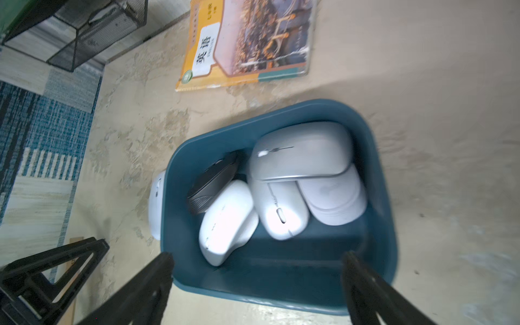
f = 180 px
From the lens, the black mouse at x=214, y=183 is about 9 in away.
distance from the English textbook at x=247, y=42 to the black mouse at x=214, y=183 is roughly 9 in
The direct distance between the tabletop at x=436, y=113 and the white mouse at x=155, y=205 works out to 15 in.
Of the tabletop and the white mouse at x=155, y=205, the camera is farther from the white mouse.
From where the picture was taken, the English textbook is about 12 in away.
